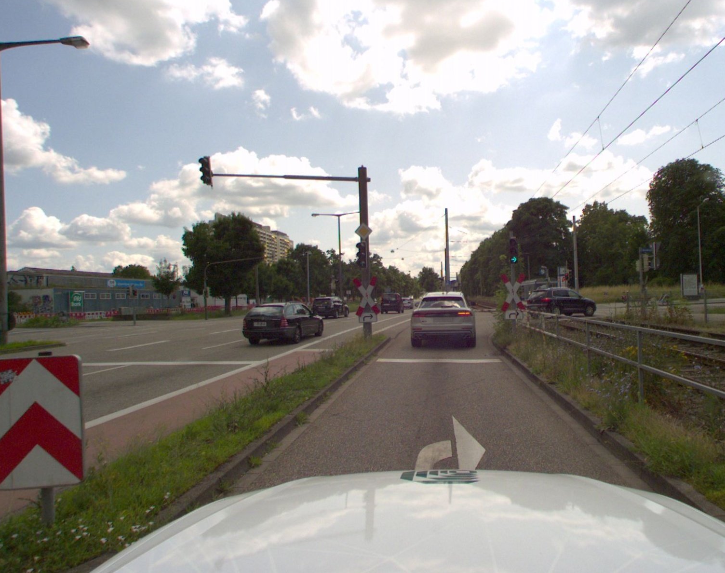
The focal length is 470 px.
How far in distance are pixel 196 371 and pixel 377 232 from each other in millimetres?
6956

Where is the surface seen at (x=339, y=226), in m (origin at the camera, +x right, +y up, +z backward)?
(-2.14, 6.09, -49.43)

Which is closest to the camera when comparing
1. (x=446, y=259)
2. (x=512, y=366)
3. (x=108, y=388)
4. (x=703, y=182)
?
(x=108, y=388)

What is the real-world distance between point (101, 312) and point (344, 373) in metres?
57.9

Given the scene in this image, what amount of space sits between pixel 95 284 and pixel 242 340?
6569cm

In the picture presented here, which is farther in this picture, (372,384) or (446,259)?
(446,259)

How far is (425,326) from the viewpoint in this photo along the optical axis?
13.3 meters

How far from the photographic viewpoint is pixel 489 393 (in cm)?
721

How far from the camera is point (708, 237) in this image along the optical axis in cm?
5122

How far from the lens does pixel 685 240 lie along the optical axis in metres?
54.5

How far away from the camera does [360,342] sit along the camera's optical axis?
48.0 ft

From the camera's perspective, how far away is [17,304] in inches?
2454

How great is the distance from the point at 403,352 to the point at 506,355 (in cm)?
283

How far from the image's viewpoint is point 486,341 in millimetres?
15183

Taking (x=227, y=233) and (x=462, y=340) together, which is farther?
(x=227, y=233)

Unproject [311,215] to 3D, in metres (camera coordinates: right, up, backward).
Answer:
(-4.99, 7.18, -49.82)

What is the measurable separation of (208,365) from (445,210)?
41.1 m

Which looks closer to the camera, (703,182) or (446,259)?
(446,259)

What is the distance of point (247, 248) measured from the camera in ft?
184

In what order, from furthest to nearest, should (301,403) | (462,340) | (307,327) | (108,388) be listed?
1. (307,327)
2. (462,340)
3. (108,388)
4. (301,403)

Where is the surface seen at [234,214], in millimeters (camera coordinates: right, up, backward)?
(-14243, 8064, -56473)

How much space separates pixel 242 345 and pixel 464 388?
10.6m

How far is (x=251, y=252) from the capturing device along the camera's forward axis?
183ft
